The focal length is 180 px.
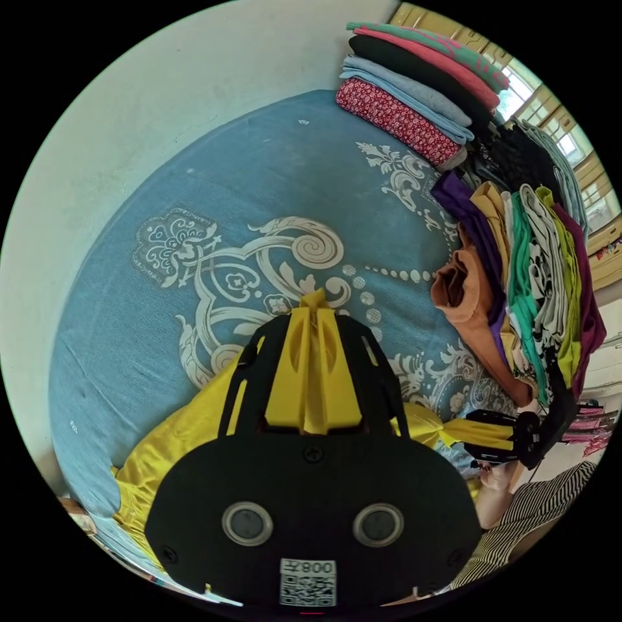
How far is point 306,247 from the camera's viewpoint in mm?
259

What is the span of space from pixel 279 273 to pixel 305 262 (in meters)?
0.041

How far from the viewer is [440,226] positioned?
329 mm

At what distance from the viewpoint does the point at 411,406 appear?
9.44 inches

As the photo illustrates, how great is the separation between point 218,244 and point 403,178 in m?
0.446

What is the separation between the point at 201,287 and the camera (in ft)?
0.728

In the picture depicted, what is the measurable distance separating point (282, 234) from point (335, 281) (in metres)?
0.107

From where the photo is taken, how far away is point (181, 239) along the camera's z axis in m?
0.226

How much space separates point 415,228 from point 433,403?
334 millimetres

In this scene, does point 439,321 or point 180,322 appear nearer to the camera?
point 180,322

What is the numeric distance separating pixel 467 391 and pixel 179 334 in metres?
0.514

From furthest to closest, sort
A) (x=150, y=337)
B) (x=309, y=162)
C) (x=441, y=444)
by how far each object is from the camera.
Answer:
1. (x=309, y=162)
2. (x=441, y=444)
3. (x=150, y=337)

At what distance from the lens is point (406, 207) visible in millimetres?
318

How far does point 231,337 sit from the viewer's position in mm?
220

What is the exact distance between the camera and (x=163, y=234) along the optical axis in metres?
0.221

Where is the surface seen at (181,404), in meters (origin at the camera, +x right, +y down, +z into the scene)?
(-0.175, 0.119, 0.191)

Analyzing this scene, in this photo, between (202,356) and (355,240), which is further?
(355,240)

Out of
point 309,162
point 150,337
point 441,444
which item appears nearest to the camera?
point 150,337

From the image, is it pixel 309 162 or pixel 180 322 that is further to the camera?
pixel 309 162

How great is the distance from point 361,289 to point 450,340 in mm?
201

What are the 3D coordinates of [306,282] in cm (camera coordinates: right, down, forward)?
(-0.8, -4.7, 25.0)

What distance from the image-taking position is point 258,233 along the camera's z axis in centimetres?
25.0

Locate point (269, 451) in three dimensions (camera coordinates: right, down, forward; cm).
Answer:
(-1.4, 4.3, 4.8)
